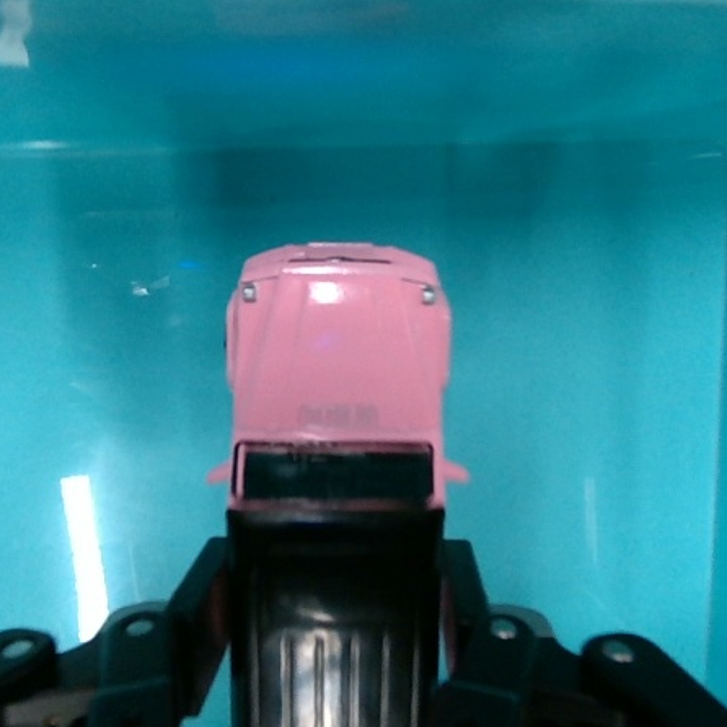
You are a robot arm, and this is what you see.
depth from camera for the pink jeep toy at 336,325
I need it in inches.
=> Approx. 5.3 in.
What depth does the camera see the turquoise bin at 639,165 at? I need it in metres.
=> Approx. 0.216 m.
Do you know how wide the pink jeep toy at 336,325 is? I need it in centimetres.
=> Approx. 4.7 cm.
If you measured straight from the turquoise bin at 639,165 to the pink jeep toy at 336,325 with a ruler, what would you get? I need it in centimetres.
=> Approx. 14.0 cm.
